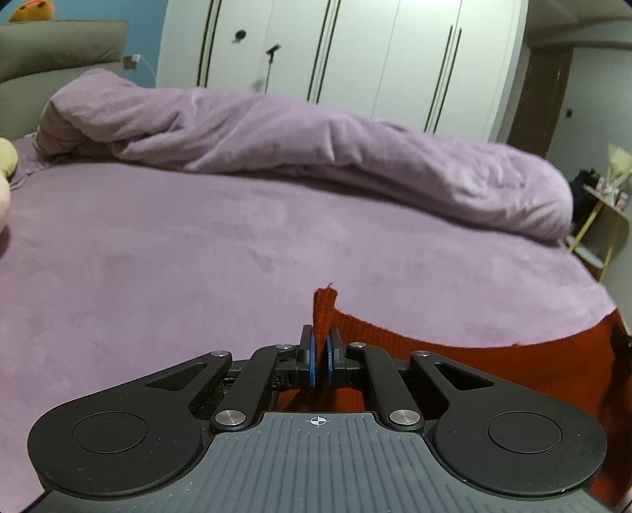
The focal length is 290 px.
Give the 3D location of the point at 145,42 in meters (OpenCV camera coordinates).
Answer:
(-1.177, -1.491, 1.325)

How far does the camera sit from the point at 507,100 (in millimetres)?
1473

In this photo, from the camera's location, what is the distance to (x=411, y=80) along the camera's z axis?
5.087ft

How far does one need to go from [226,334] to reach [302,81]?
1848mm

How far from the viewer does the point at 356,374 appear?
0.097 m

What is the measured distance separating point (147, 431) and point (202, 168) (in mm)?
636

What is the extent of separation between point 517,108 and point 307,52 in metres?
2.821

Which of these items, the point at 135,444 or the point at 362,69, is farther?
the point at 362,69

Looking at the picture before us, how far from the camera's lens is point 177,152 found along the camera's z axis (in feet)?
1.901

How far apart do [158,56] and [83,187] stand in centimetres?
186.3

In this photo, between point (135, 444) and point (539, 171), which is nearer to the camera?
point (135, 444)

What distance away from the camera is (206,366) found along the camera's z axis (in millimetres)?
83

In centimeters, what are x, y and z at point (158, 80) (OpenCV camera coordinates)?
(-120.3, -135.7, 167.4)

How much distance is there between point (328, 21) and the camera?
1.389 meters

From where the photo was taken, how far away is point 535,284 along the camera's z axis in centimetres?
44.7

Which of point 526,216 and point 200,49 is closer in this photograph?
point 526,216

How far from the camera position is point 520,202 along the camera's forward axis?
0.603 metres
